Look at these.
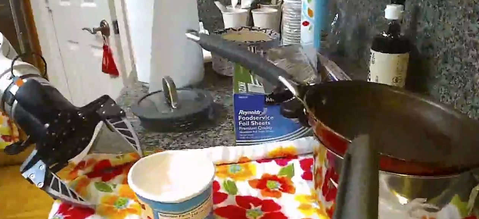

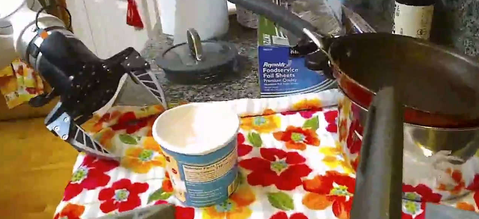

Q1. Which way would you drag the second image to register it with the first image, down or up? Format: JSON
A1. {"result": "down"}

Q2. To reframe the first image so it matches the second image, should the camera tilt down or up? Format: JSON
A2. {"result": "down"}

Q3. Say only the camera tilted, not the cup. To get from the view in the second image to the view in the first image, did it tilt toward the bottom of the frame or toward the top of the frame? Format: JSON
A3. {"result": "toward the top of the frame"}

